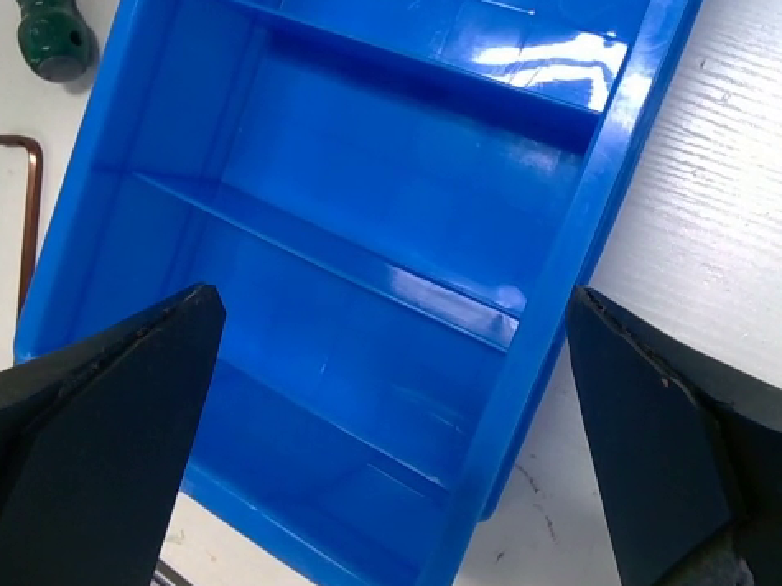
(1) Panning which way, left or right, would be a mistake if you want the thin dark hex key near <12, 140> centred in the shot?
Solution: right
(2) From the camera's view, is it false that the thin dark hex key near <12, 140> is to the right of the gripper?
Solution: yes
